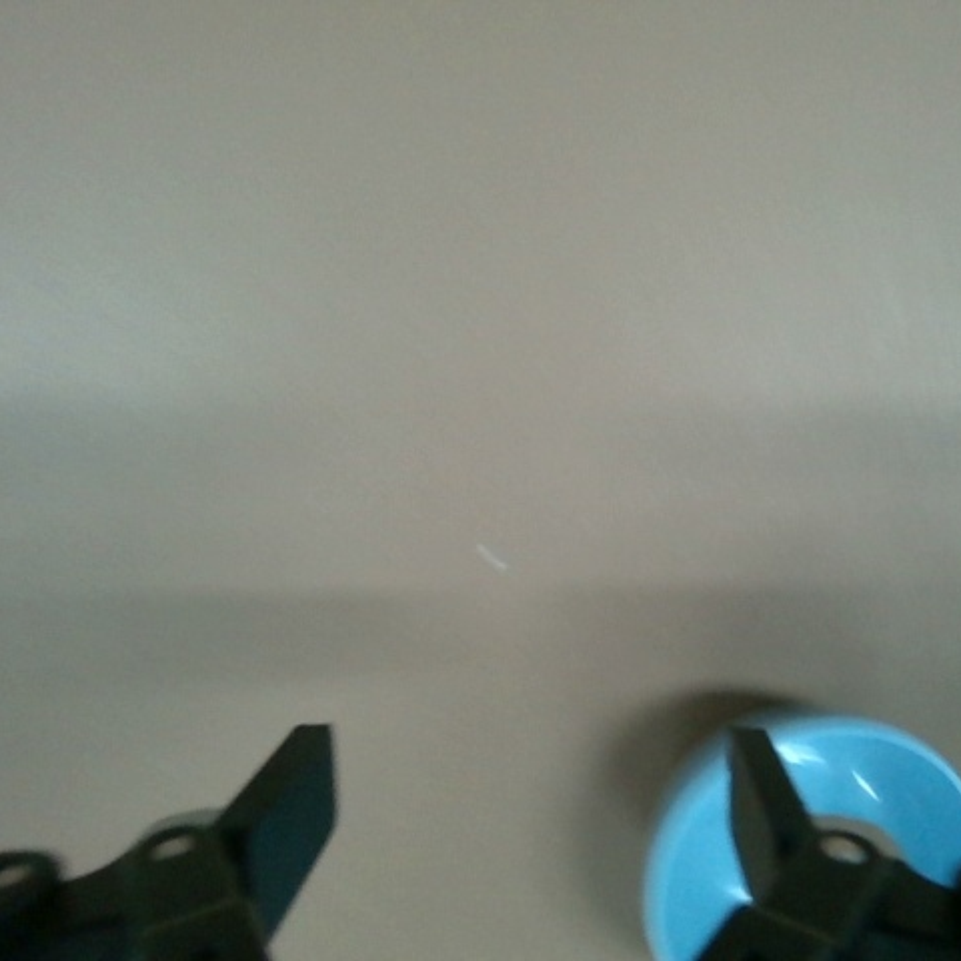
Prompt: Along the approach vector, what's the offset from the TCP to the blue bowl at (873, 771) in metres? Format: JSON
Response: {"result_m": 0.150}

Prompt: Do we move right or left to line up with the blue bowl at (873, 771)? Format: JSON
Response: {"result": "right"}

